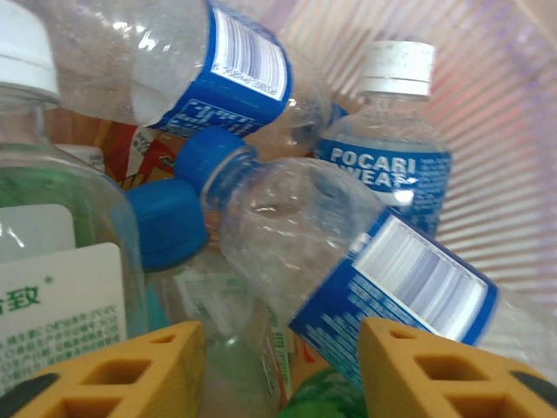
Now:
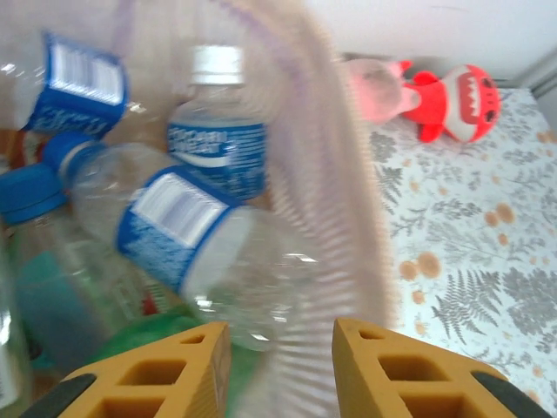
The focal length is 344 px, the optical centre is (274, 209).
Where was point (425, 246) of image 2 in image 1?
hidden
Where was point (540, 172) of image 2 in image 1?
out of view
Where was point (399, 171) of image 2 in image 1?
hidden
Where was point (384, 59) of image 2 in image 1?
hidden
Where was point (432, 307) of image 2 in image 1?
hidden
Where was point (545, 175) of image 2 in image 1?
out of view
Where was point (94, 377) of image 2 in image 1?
on the gripper
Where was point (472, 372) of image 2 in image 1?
on the gripper
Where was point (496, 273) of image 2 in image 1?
out of view
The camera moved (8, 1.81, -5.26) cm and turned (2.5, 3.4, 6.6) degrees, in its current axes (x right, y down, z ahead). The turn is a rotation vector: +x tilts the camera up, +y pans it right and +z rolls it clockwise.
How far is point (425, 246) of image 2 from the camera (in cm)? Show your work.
Match in image 1: hidden, so can't triangulate
Depth ≈ 52.7 cm
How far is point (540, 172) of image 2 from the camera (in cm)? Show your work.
Match in image 1: out of view, so can't triangulate
Depth ≈ 68.6 cm
